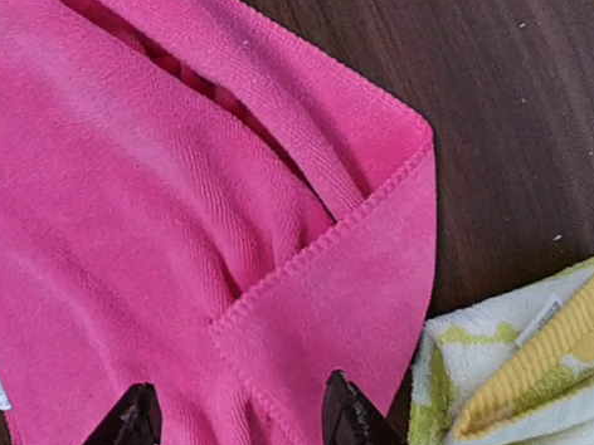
If the left and right halves of the photo were swapped, would the part of the pink cloth at (181, 204) end up in the right half? Answer in JSON. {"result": "yes"}
If the picture stays fixed, which way must the frame move to put the towel at (522, 373) in the centre, left or right? Answer in JSON. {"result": "right"}
